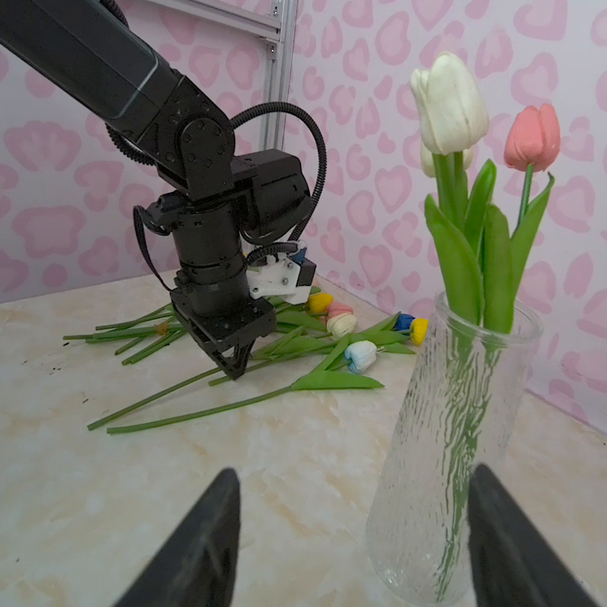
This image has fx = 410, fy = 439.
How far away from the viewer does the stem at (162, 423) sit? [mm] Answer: Roughly 388 millimetres.
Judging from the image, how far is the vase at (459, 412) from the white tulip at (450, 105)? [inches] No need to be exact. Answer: My estimate is 6 inches.
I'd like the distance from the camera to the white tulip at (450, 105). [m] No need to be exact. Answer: Estimated at 0.20 metres.
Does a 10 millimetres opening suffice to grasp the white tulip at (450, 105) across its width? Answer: no
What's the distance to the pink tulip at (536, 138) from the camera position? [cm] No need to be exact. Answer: 28 centimetres.
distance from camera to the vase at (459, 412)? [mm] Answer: Depth: 245 millimetres.
